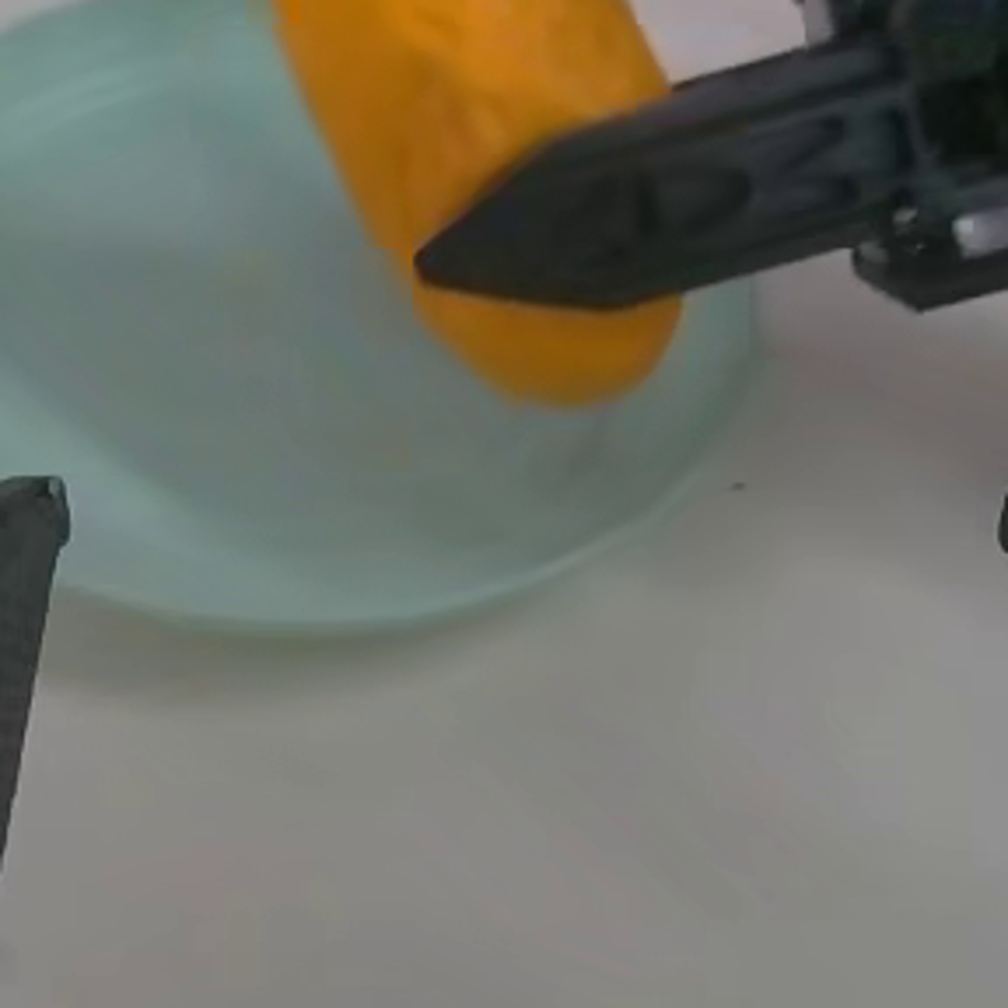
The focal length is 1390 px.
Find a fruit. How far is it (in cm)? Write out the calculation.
Location: (467, 68)
Edge pixels: (326, 150), (629, 5)
Span in pixels = sqrt((629 - 326)^2 + (150 - 5)^2) = 336 px
Physical span ≈ 5.3 cm
Depth = focal length * physical span / span in pixels = 1390 * 5.3 / 336 = 21.9 cm
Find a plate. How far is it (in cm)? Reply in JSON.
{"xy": [68, 351], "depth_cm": 26.6}
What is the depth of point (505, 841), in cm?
20.9
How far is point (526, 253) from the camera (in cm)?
20.3
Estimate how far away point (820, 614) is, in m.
0.24
